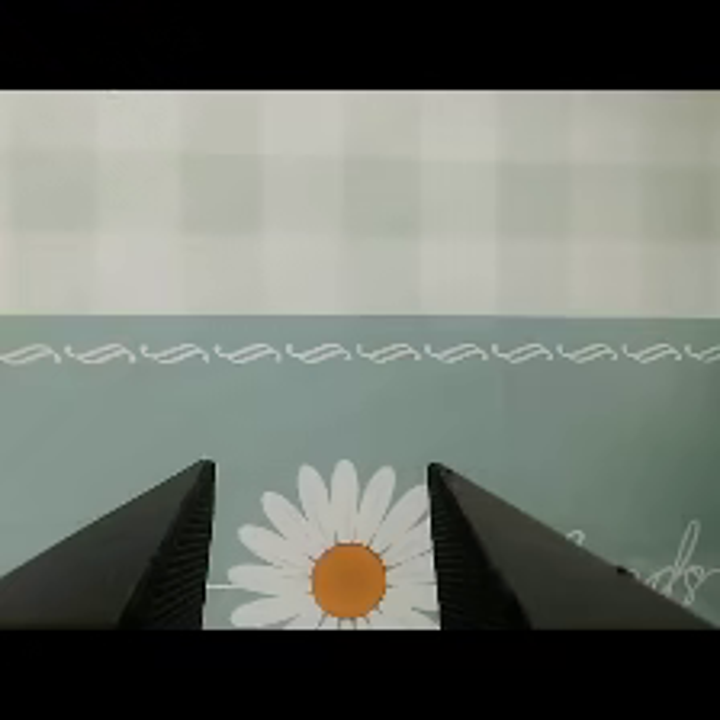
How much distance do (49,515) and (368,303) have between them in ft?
0.608

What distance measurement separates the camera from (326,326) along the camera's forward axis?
15.15 inches

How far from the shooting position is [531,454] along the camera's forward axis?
40.0cm

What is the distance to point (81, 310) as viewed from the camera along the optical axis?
0.370 metres

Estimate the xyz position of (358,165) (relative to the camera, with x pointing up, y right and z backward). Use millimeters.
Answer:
(104, 11, -386)

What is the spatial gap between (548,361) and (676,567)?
0.132 metres

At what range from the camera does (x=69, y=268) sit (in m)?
0.369

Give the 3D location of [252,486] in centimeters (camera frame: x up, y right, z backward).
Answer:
(-5.7, -4.1, -38.1)

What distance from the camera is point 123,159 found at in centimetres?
37.1

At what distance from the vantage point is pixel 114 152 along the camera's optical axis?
37.1cm

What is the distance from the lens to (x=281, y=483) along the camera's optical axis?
383 millimetres

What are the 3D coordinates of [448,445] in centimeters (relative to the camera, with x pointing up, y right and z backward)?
(-3.7, 5.8, -39.4)

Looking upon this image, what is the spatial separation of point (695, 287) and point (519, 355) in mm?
104

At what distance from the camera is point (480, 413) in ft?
1.299

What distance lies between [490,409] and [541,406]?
28 mm

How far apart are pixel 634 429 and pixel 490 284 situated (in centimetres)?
10.9

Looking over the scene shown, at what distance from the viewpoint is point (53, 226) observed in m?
0.368

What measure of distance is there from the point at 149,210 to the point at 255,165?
0.184ft
